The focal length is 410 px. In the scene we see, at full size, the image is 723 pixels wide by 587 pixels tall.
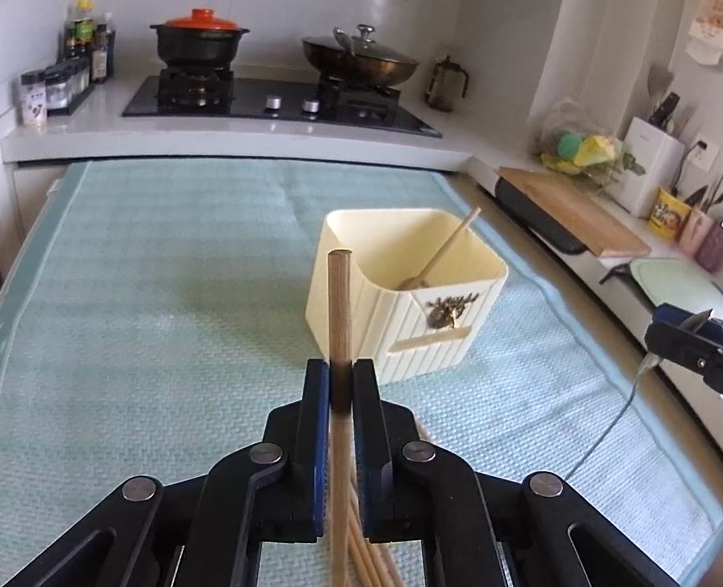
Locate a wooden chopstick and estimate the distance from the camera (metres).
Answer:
[340, 305], 0.132 metres

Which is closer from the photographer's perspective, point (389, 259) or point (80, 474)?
point (80, 474)

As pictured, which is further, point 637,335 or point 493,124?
point 493,124

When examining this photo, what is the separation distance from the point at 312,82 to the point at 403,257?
37.77 inches

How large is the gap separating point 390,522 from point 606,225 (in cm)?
82.6

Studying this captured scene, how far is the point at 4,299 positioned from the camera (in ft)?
1.117

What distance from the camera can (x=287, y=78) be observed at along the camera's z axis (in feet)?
3.787

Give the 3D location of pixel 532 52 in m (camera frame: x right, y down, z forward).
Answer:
(0.489, -0.657, 0.934)

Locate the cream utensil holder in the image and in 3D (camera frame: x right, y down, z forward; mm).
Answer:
(407, 300), at (36, 6, 328)

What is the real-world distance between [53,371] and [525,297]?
23.80 inches

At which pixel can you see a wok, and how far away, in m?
(360, 59), 0.850 m

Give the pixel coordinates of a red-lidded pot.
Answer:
[200,39]

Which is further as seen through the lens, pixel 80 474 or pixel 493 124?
pixel 493 124

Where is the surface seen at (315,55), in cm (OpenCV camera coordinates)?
(-10.7, -59.0, 89.7)

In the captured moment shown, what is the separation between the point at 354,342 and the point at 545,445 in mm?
234

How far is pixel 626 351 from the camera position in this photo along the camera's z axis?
1.798 ft

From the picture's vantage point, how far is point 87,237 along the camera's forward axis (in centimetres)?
46.3

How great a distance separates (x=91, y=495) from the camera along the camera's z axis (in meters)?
0.237

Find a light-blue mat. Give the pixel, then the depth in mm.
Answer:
(140, 326), 380 mm

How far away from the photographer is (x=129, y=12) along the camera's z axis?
2.785 ft

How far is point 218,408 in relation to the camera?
1.109ft

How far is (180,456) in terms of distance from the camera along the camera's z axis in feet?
0.955
